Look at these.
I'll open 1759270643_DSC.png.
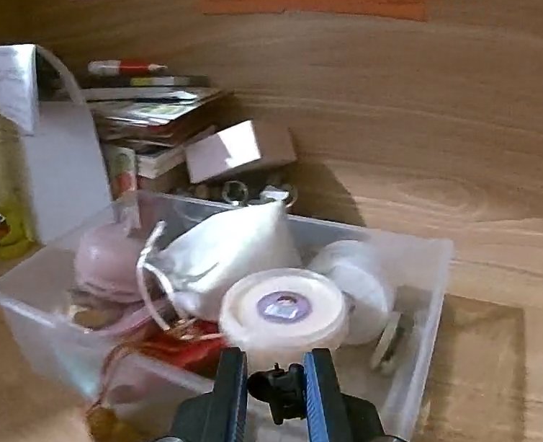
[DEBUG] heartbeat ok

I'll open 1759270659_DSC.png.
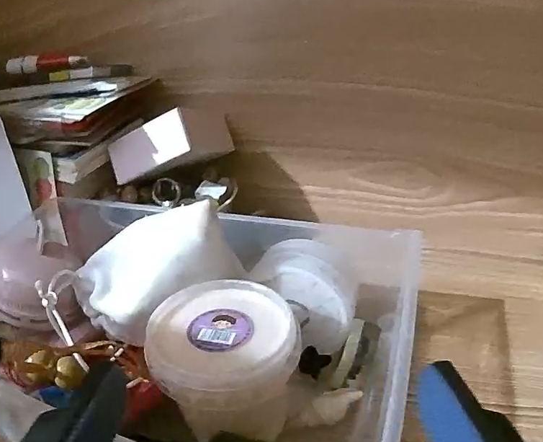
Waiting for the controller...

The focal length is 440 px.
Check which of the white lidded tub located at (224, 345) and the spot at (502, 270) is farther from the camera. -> spot at (502, 270)
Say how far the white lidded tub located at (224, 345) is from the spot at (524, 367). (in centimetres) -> 19.2
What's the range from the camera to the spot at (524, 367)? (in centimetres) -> 23.7
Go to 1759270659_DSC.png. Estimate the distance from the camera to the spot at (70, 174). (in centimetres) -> 30.4
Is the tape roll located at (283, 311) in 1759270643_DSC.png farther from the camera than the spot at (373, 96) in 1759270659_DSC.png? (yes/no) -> No.
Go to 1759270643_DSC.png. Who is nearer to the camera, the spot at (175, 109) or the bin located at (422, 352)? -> bin located at (422, 352)
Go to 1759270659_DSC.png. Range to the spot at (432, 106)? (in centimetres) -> 30.8
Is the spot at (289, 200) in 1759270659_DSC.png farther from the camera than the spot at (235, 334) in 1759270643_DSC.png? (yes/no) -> Yes.
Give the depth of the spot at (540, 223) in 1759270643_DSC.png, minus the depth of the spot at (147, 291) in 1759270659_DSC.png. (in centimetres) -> 13.3
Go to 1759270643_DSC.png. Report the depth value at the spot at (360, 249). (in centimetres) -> 28.6
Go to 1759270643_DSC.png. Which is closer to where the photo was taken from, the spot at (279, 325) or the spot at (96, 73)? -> spot at (279, 325)
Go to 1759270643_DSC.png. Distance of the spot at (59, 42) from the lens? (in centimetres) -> 47.4
